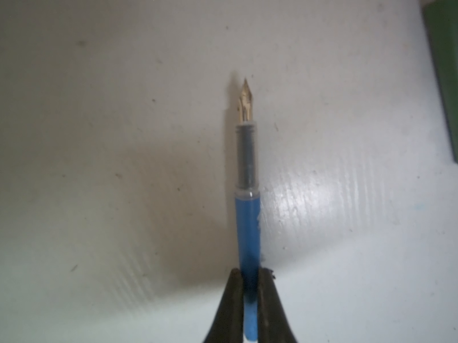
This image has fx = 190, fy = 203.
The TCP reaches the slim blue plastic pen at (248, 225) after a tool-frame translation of 0.1 centimetres to the left, 2.5 centimetres up and 0.9 centimetres forward.
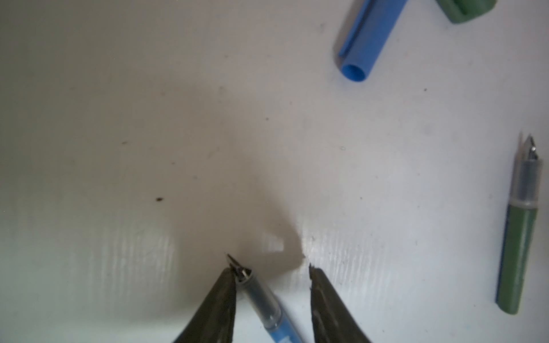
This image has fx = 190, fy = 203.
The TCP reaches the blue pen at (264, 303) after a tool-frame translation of 0.4 centimetres to the left, 1.6 centimetres down and 0.0 centimetres back.
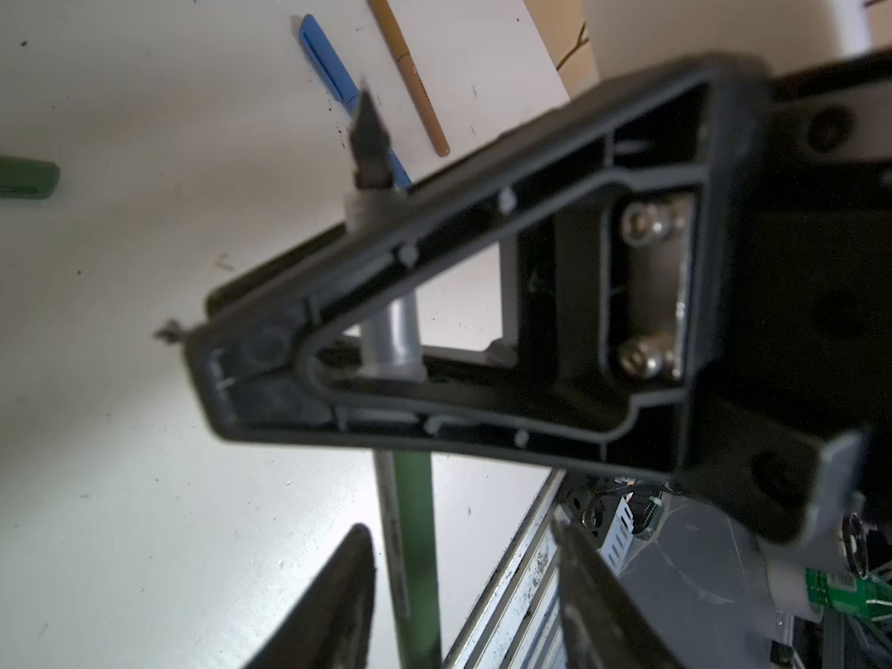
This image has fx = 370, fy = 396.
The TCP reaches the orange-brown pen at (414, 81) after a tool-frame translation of 4.1 centimetres to the left, 12.5 centimetres up and 31.8 centimetres forward.
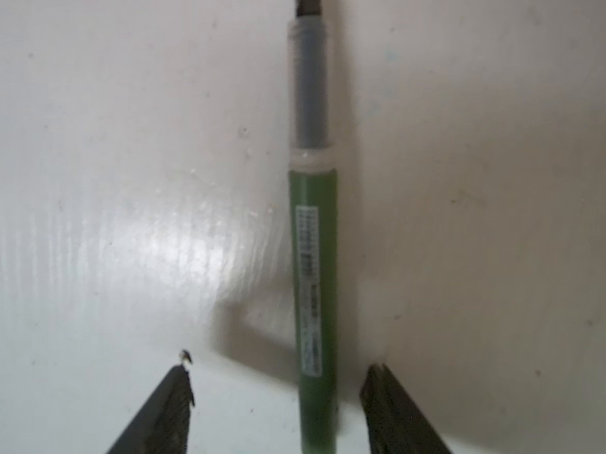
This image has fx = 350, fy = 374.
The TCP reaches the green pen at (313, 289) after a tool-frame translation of 1.0 centimetres to the right, 2.7 centimetres up and 0.5 centimetres forward.
